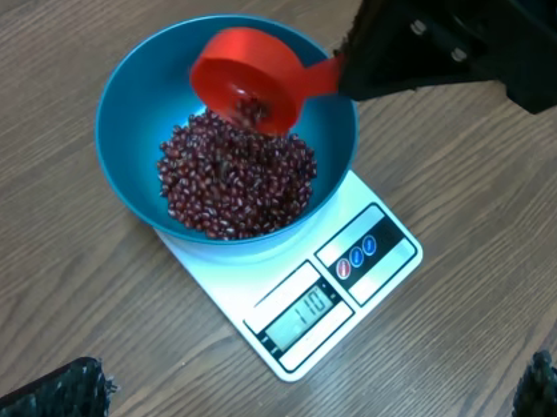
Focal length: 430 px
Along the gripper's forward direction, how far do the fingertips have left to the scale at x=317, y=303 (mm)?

201 mm

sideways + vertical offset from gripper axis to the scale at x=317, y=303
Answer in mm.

1 mm to the left, then 122 mm down

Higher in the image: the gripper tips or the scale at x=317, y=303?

the scale at x=317, y=303

